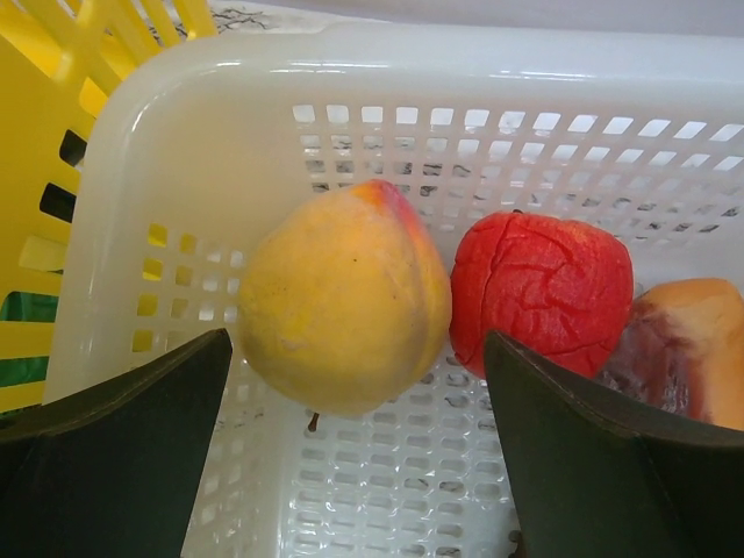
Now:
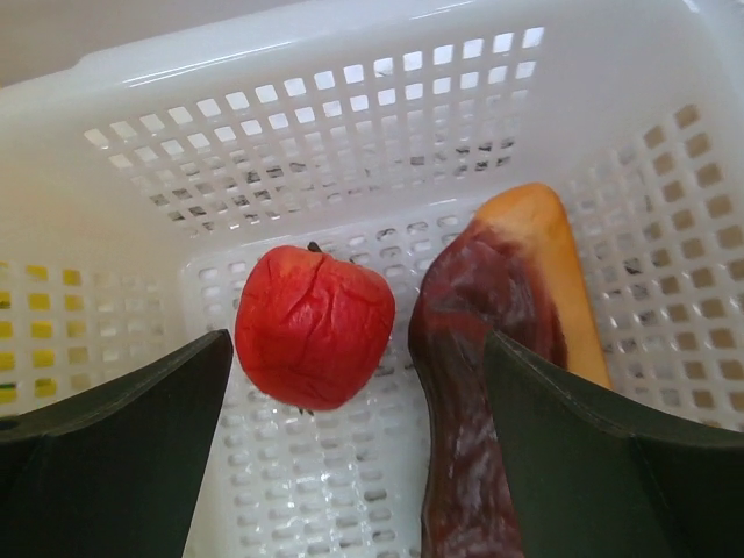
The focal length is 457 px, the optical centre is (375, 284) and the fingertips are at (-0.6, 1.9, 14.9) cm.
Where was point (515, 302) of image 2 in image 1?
[667, 403]
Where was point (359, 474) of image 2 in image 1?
[437, 525]
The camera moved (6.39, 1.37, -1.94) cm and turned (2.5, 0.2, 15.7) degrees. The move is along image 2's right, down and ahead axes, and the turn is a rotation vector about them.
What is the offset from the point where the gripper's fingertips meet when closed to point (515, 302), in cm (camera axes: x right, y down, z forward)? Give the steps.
Same point in image 1: (667, 403)
Lens distortion: small
Without the rotation = (667, 403) rotated by (-2.5, -0.2, -15.7) degrees = (691, 340)
Disparity in x = 691 - 515 = 176 px
Pixels from centre = 691 - 375 = 316 px
Depth = (focal length · move right - pixels from centre · move ahead) / disparity = (457 · 6.39 - 316 · (-1.94)) / 176 = (2920.23 - (-613.04)) / 176 = 3533.27 / 176 = 20.1 cm
Right of the camera = (x - centre x) · depth / focal length = (515 - 375) · 20.1 / 457 = 6.2 cm
Down from the camera = (y - centre y) · depth / focal length = (302 - 284) · 20.1 / 457 = 0.8 cm
From the fingertips = (right, down, depth) - fingertips = (6.2, 0.8, 20.1) - (-0.6, 1.9, 14.9) = (6.8, -1.1, 5.2) cm
Would the fingertips close on that exact spot? no
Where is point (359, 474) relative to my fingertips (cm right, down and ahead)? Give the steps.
Same point in image 1: (437, 525)
Lens distortion: small
Without the rotation = (437, 525) rotated by (-2.5, -0.2, -15.7) degrees = (504, 524)
Disparity in x = 504 - 359 = 145 px
Pixels from centre = 504 - 375 = 129 px
Depth = (focal length · move right - pixels from centre · move ahead) / disparity = (457 · 6.39 - 129 · (-1.94)) / 145 = (2920.23 - (-250.26)) / 145 = 3170.49 / 145 = 21.9 cm
Right of the camera = (x - centre x) · depth / focal length = (359 - 375) · 21.9 / 457 = -0.8 cm
Down from the camera = (y - centre y) · depth / focal length = (474 - 284) · 21.9 / 457 = 9.1 cm
From the fingertips = (right, down, depth) - fingertips = (-0.8, 9.1, 21.9) - (-0.6, 1.9, 14.9) = (-0.2, 7.2, 7.0) cm
Would the fingertips close on that exact spot? no
